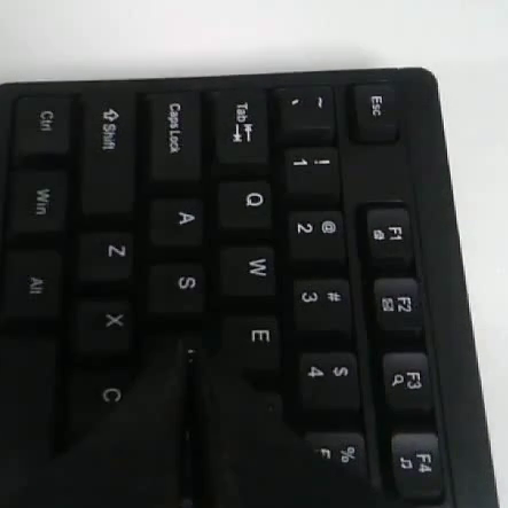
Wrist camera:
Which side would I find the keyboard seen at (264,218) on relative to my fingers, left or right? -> right
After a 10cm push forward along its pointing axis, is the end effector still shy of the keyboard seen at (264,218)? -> no
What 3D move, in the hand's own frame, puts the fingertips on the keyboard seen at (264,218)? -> right: 2.1cm, up: 2.8cm, forward: 4.6cm
